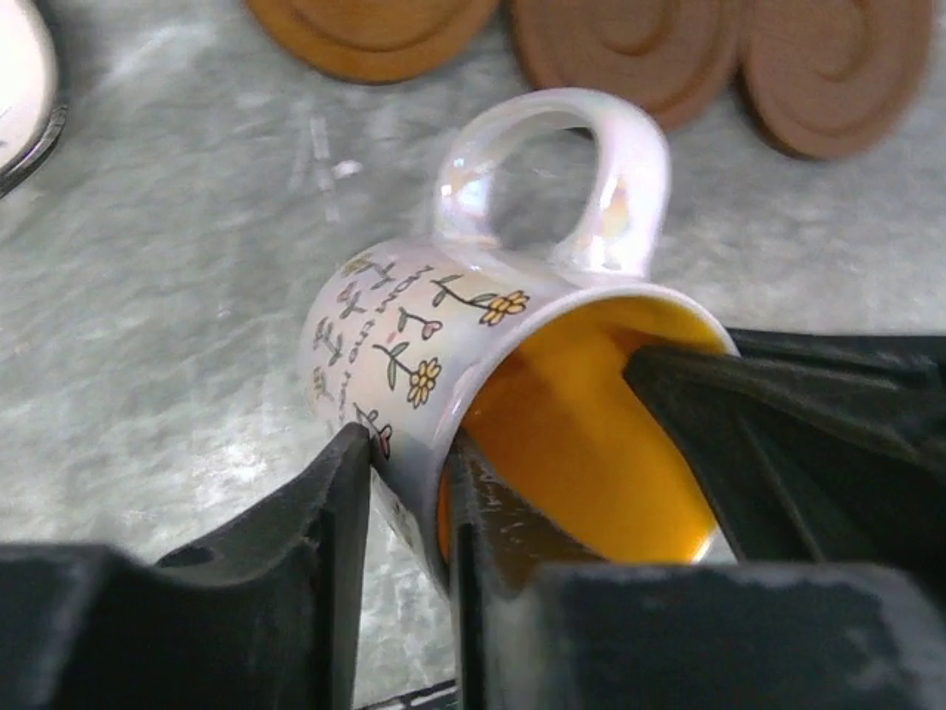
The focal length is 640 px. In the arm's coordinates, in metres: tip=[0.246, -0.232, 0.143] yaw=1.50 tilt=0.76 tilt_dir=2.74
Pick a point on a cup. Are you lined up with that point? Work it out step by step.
Cup: at (475, 336)
Going straight down, the gripper lands at: (409, 433)
Offset right in the picture ≈ 0.007 m
Offset up in the picture ≈ 0.026 m
Picture right, in the arm's axes = (cos(yaw), sin(yaw)) = (cos(1.50), sin(1.50)) = (0.071, 0.997)
Picture up, in the arm's axes = (-sin(yaw), cos(yaw)) = (-0.997, 0.071)
Move = offset right * picture right + offset up * picture up = 0.007 * (0.071, 0.997) + 0.026 * (-0.997, 0.071) = (-0.025, 0.009) m
Target = tip + move = (0.246, -0.232) + (-0.025, 0.009) = (0.221, -0.223) m
Length of the move = sqrt((-0.025)^2 + 0.009^2) = 0.027 m
Lined up (within 0.02 m)? 0.027 >= 0.02, so no
